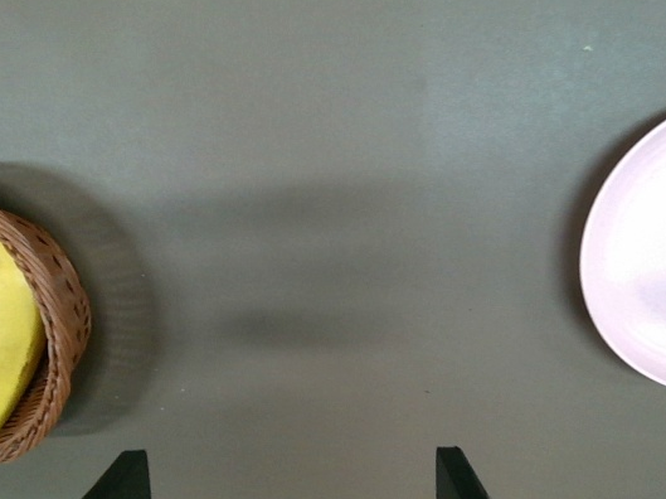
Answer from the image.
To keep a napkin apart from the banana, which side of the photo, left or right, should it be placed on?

right

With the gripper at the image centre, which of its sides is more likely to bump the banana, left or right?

left

